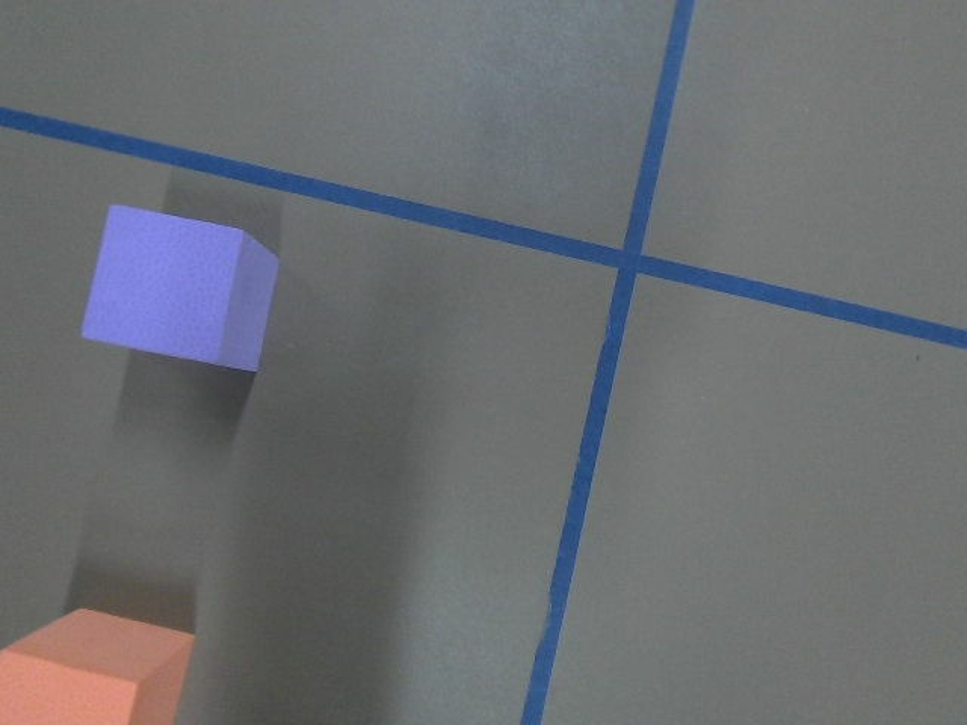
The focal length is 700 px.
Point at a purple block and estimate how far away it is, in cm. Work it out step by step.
Position in the image: (183, 287)
Endpoints: (97, 270), (269, 305)
Span in pixels = sqrt((269 - 97)**2 + (305 - 270)**2) = 176 px
Actual span ~ 7.9 cm
Depth = focal length * actual span / span in pixels = 700 * 7.9 / 176 = 31.4 cm
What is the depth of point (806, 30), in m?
0.386
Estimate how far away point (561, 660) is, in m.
0.360
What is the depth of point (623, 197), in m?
0.377
